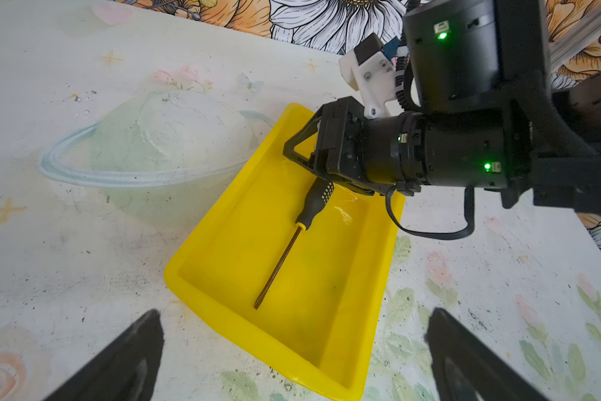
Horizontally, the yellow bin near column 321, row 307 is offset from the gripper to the right.
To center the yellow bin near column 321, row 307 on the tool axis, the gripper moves 2.3 cm right and 16.4 cm down.
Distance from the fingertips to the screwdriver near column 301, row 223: 22.7 cm.
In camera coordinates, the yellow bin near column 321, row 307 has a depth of 29.3 cm.
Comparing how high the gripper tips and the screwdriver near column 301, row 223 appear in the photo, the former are lower.
